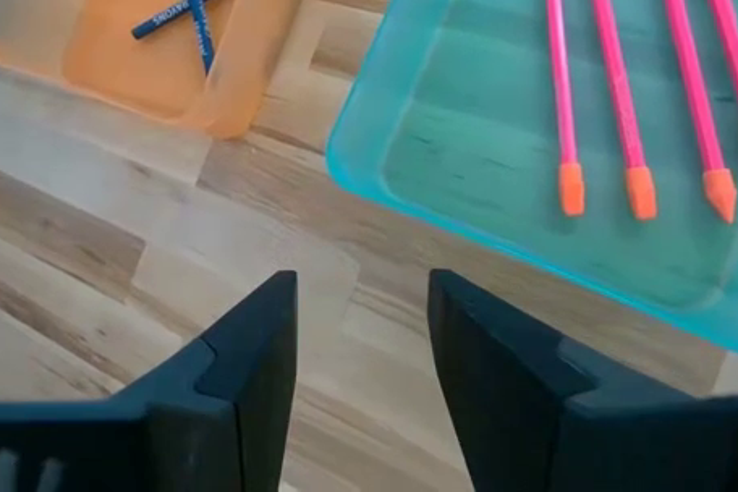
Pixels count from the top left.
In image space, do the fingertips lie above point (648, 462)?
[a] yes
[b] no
[a] yes
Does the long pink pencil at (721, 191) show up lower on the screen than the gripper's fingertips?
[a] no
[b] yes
[a] no
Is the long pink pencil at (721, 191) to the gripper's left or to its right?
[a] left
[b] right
[b] right
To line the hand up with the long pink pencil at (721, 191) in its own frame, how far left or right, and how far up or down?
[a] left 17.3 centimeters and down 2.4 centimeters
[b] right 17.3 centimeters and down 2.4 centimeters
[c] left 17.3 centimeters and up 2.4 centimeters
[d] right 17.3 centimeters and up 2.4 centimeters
[b] right 17.3 centimeters and down 2.4 centimeters
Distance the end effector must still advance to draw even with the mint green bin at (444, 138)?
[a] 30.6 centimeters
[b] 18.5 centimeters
[b] 18.5 centimeters
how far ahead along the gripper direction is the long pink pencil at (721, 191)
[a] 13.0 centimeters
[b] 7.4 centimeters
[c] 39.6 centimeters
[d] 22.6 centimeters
[a] 13.0 centimeters
